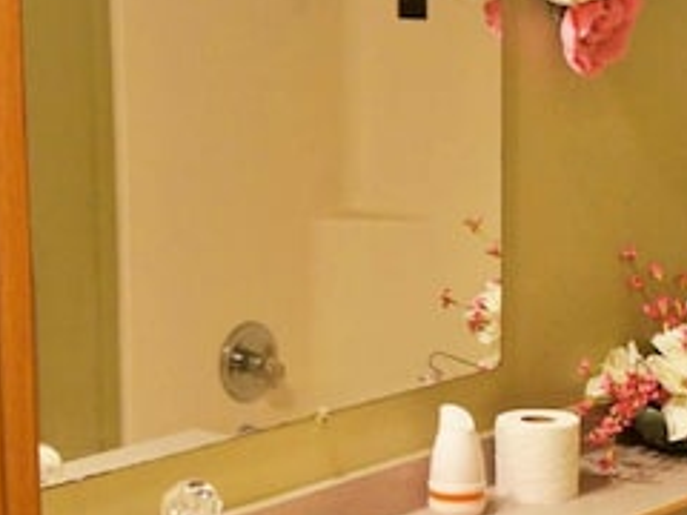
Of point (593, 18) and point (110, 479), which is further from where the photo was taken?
point (593, 18)

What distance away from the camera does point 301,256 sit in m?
2.18

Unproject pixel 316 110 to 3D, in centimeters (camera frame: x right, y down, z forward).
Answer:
(-3, -17, 220)

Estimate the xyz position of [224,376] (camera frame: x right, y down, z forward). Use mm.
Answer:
(-131, 133, 2073)

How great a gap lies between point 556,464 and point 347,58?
56 cm

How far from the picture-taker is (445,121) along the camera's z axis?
2.36 m

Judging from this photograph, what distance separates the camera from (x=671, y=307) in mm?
2675

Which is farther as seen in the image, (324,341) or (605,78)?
(605,78)

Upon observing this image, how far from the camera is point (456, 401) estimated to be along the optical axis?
7.85 feet

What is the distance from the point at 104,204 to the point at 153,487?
309mm

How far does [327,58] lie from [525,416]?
0.52 m

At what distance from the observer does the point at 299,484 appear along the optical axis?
2.16m

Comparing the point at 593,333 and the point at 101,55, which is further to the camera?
the point at 593,333

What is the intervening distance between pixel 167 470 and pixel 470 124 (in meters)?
0.66

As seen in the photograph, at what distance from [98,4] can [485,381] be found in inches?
31.8

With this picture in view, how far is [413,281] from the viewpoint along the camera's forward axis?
2.33 metres

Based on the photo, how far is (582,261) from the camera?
260 centimetres

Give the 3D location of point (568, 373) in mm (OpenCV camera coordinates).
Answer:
(316, 163, 2583)

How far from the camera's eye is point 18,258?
3.37 ft

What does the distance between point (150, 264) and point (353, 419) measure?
1.24 feet

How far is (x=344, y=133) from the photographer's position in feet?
7.34
